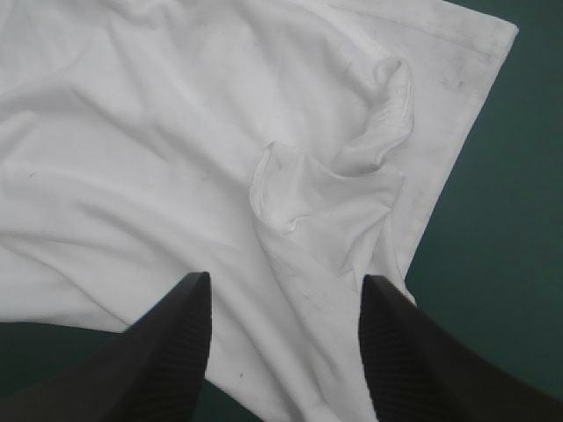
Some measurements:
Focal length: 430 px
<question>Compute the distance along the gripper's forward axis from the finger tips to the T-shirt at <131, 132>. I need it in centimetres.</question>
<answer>21.2 cm</answer>
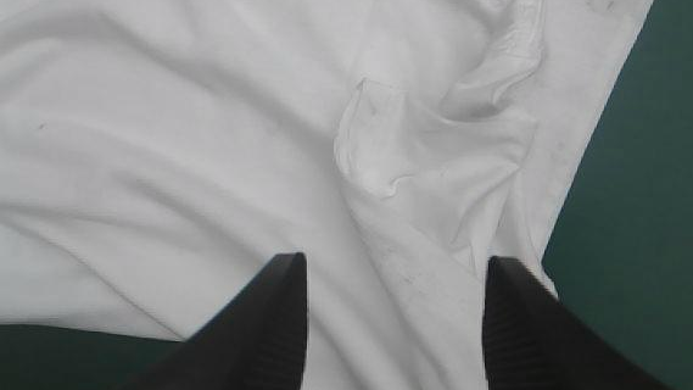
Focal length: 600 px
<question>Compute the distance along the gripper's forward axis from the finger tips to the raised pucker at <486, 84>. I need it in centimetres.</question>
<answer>16.8 cm</answer>
